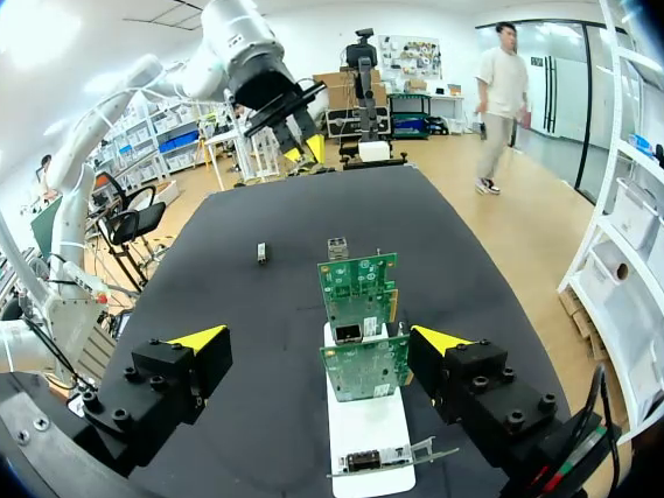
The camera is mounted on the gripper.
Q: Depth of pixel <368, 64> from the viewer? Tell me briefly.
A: The distance from the camera to pixel <368, 64> is 68.9 inches.
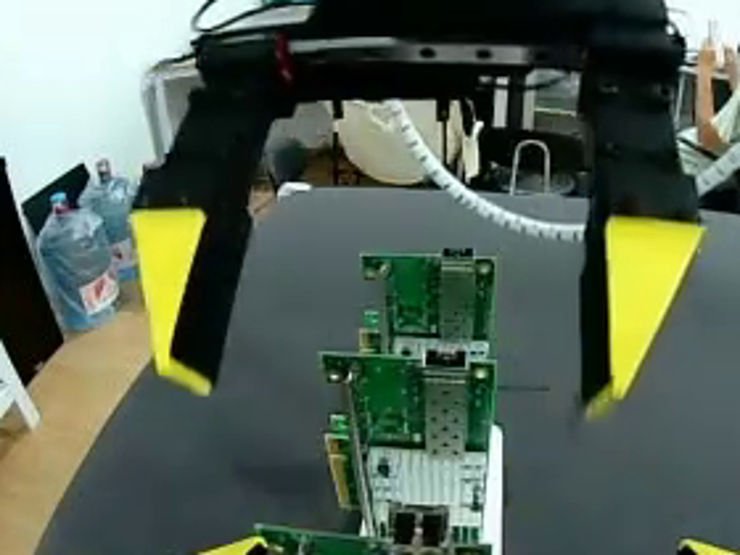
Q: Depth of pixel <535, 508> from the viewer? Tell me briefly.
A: The distance from the camera to pixel <535, 508> is 11.8 inches.
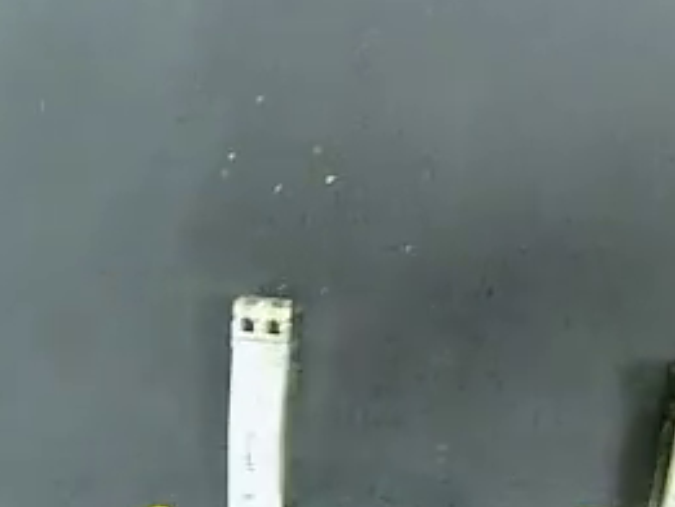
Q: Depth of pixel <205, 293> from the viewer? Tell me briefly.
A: The distance from the camera to pixel <205, 293> is 5.6 inches.
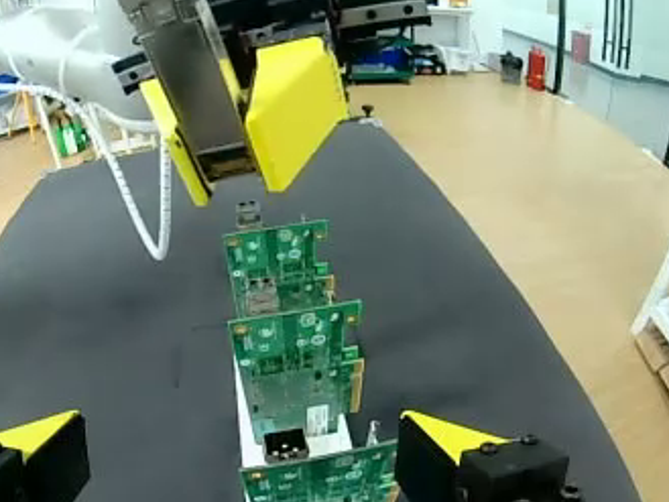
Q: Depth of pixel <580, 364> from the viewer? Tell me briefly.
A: The distance from the camera to pixel <580, 364> is 49.0 inches.
